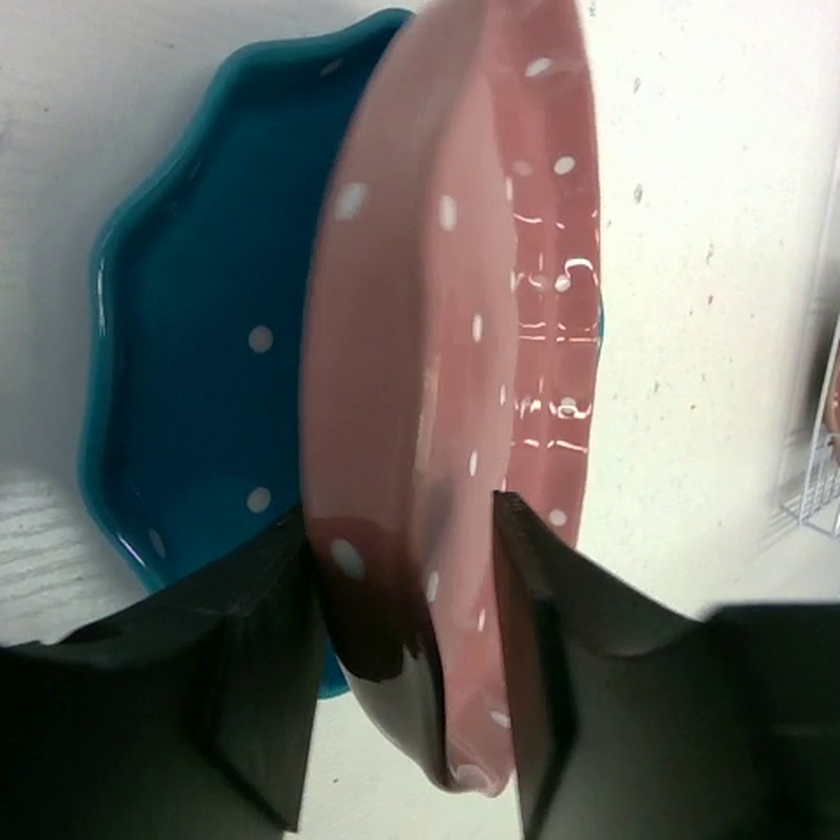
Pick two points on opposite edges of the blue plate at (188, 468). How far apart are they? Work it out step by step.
True size: about 13.1 cm
Edge pixels: (148, 584), (272, 42)
Apparent size = sqrt((272 - 148)^2 + (584 - 42)^2) = 556 px
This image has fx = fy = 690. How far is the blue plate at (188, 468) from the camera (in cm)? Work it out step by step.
Depth = focal length * true size / apparent size = 690 * 13.1 / 556 = 16.3 cm
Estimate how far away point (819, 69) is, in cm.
43.1
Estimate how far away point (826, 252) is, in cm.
51.7
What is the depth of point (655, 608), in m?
0.083
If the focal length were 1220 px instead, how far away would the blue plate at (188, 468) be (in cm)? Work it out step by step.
Depth = focal length * true size / apparent size = 1220 * 13.1 / 556 = 28.7 cm
